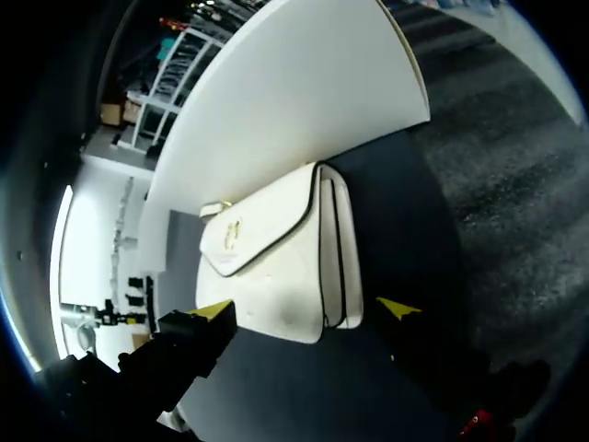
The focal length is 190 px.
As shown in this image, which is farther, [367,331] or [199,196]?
[199,196]

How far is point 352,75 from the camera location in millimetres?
105

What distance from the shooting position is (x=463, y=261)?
10.4 centimetres

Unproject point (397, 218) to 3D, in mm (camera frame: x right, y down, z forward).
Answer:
(74, -8, 144)

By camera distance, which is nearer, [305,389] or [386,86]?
[386,86]

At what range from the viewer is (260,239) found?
148 millimetres

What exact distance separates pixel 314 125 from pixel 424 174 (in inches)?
4.13

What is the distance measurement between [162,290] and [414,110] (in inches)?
41.59

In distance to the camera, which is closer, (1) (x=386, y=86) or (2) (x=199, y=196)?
(1) (x=386, y=86)

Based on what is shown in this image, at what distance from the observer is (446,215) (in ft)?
0.385

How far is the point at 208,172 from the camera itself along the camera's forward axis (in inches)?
8.60

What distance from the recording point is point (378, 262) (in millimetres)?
149

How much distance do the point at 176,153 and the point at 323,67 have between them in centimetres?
17.4

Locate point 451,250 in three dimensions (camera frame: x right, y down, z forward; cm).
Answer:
(10.6, 1.6, 11.2)

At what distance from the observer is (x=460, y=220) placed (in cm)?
11.0

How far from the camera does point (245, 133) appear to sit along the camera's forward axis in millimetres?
163

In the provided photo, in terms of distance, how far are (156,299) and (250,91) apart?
122.6 cm
